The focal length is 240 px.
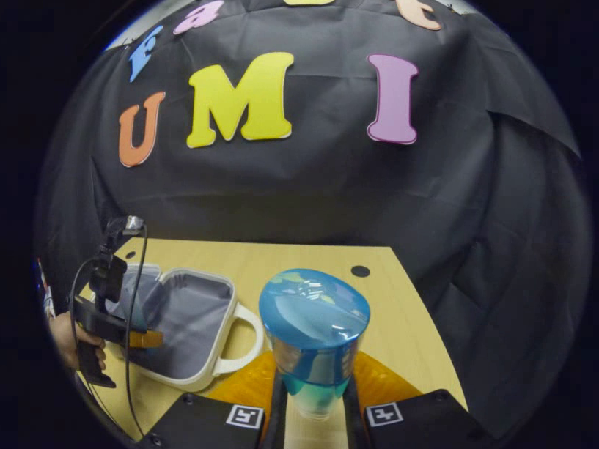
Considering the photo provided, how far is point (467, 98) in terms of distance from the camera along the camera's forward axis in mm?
513

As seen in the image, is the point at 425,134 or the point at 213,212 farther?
the point at 213,212

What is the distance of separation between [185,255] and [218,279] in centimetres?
27.4

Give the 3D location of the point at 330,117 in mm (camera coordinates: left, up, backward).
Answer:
(-80, 342, -578)

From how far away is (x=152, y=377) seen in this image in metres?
0.241

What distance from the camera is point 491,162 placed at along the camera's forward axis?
0.602 m

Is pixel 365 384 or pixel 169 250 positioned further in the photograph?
pixel 169 250

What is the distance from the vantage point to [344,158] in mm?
628

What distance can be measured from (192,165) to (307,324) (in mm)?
768

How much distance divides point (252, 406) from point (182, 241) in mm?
795

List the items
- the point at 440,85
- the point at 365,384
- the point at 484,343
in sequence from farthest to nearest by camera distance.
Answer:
the point at 484,343, the point at 440,85, the point at 365,384

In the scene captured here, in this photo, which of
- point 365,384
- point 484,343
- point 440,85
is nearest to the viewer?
point 365,384

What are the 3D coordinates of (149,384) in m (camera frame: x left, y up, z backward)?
(0.295, -0.327, -0.256)

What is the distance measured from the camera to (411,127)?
0.572 m

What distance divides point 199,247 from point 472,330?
1169 millimetres

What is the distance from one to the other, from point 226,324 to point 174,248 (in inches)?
18.04

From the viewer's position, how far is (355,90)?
53.6cm

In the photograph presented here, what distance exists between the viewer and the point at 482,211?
682 millimetres

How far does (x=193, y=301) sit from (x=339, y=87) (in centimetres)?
72.5

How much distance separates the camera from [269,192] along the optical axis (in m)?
0.686

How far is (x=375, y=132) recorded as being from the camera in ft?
1.925

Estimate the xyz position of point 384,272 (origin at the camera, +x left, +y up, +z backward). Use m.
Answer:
(-0.241, -0.152, -0.611)

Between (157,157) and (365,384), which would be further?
(157,157)
